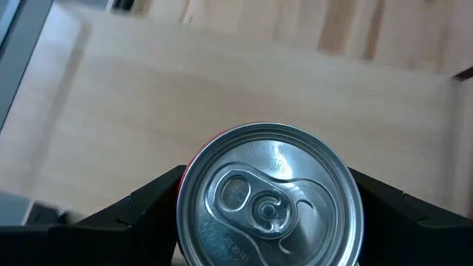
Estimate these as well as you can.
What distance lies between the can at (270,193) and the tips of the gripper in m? 0.032
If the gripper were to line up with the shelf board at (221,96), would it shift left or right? left
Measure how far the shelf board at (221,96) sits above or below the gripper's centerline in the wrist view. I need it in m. 0.014 up
